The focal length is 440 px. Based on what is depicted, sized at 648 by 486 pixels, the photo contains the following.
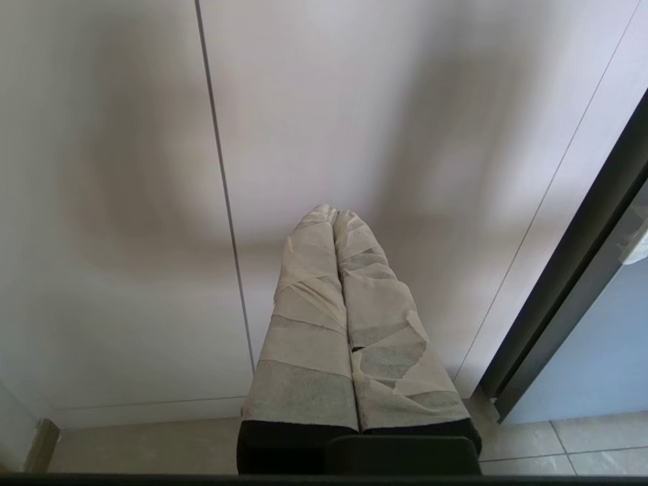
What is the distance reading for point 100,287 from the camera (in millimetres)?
625

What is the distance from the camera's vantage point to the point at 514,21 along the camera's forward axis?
0.461 m

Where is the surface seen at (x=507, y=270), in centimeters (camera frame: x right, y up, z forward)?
(30.4, -4.6, 75.1)

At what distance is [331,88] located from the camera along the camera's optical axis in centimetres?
47.6

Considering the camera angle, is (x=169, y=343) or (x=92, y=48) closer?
(x=92, y=48)

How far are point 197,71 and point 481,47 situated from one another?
299 mm

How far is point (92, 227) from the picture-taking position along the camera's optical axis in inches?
21.50

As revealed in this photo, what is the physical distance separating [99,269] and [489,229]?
1.884ft

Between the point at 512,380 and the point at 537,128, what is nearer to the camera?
the point at 537,128

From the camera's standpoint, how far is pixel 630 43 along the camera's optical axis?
50.1 centimetres

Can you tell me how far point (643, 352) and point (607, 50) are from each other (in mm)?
612

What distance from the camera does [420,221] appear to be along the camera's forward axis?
0.641 metres

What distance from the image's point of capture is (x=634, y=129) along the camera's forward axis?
59.7 centimetres

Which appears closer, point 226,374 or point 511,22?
point 511,22

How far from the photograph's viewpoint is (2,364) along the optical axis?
70.0 cm

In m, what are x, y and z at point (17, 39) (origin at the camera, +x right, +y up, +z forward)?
(-0.284, 0.189, 0.384)

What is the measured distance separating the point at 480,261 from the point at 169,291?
0.499 metres
